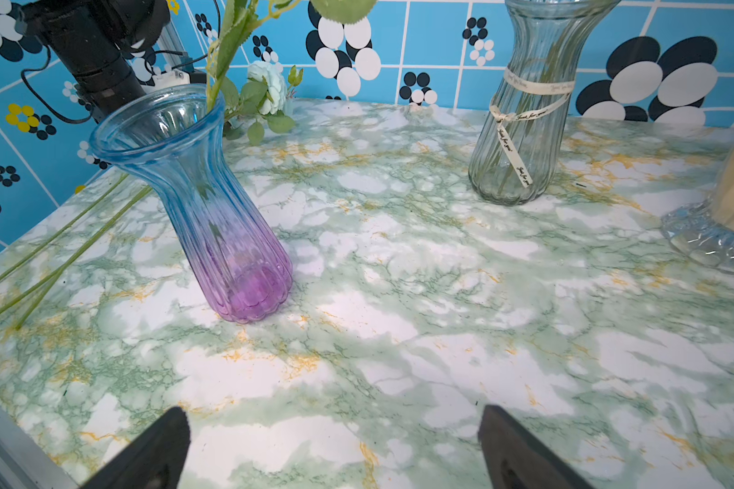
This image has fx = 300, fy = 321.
- What's the distance from my viewpoint to the vase @ (243, 281)? (in millimeters) Format: JSON
- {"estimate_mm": 312}
- The vase @ (243, 281) sideways from the fingers: how far? (in millimeters) Format: JSON Positive means right.
- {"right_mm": -86}
